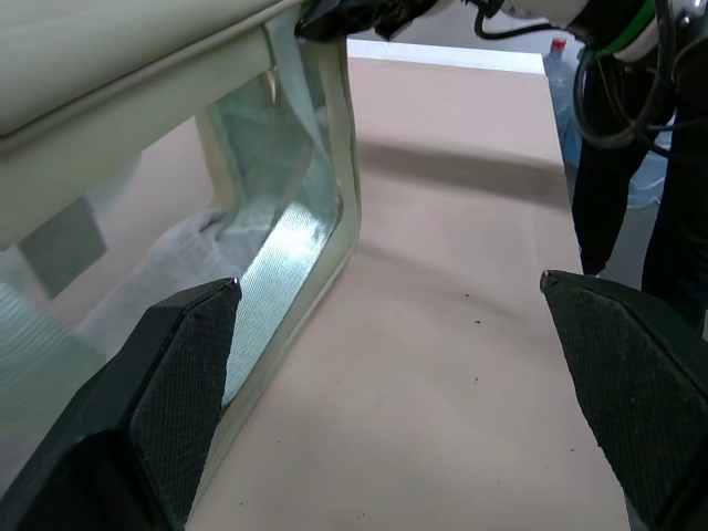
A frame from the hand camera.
- Out of point (431, 256) and point (260, 178), which one is the farther away?
A) point (260, 178)
B) point (431, 256)
- B
- How far back from the lens is point (211, 486)?
A) 17.1 cm
B) 34.4 cm
C) 8.5 cm
D) 4.2 cm
- A
- From where this photo was taken, how far away is point (202, 264)?
A) 20.8 cm
B) 8.7 cm
C) 32.1 cm
D) 13.4 cm
- A
- how much further back is point (208, 267) compared to point (622, 305)
A) 13.3 cm
B) 24.4 cm
- A
- What distance is point (391, 326) from the camera at?
A) 8.4 cm
B) 13.9 cm
C) 5.1 cm
D) 23.2 cm
- D
- Calculate the distance from point (211, 486) to point (431, 256).
A) 36.5 cm
B) 17.6 cm
- B
- How much is the distance from point (202, 264) to point (391, 326)?
A) 4.5 cm
B) 6.7 cm
C) 15.0 cm
D) 10.0 cm
- D
